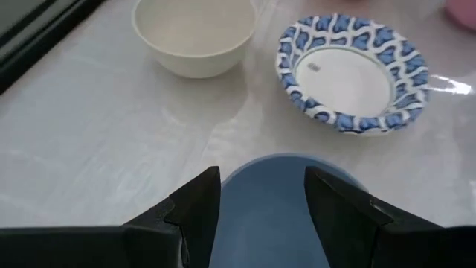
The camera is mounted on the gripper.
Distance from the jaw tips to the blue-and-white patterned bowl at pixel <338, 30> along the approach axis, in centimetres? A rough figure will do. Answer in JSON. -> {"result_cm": 26}
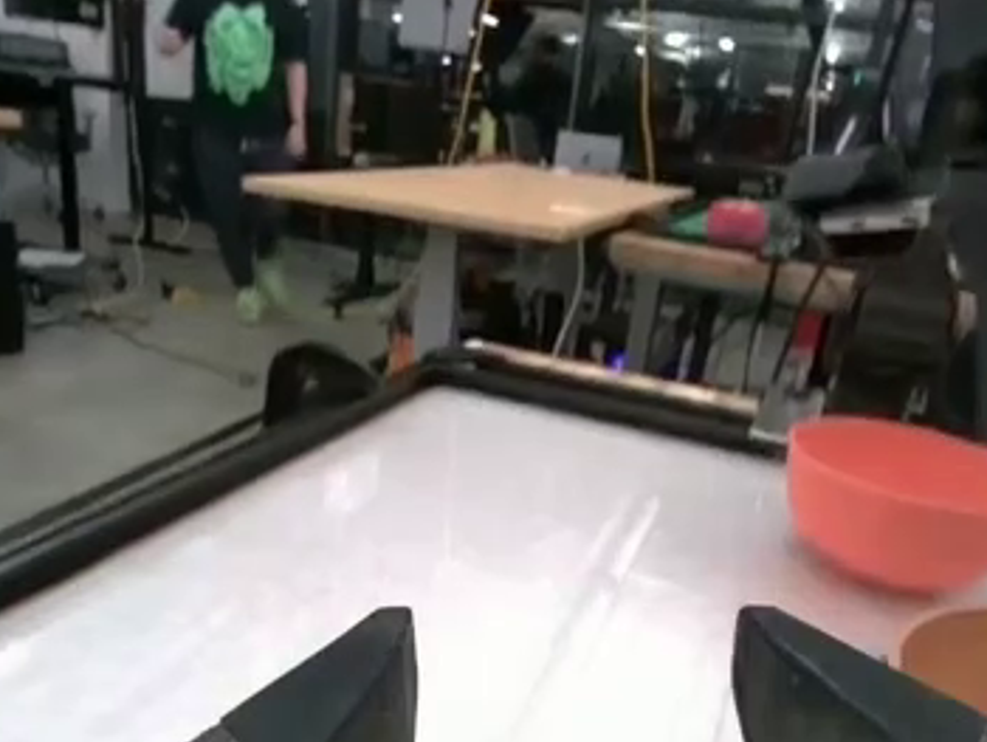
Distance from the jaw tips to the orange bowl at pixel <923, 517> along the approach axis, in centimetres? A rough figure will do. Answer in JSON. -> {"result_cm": 35}
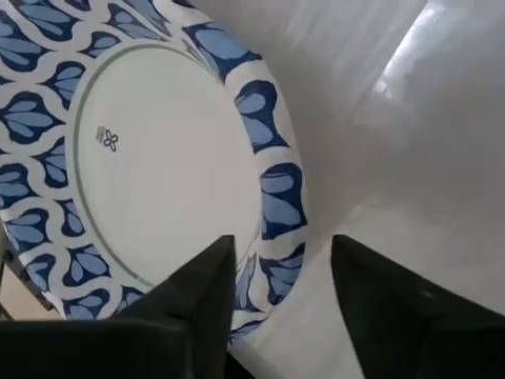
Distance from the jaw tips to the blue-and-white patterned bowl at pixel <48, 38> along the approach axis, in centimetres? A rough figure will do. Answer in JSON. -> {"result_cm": 7}
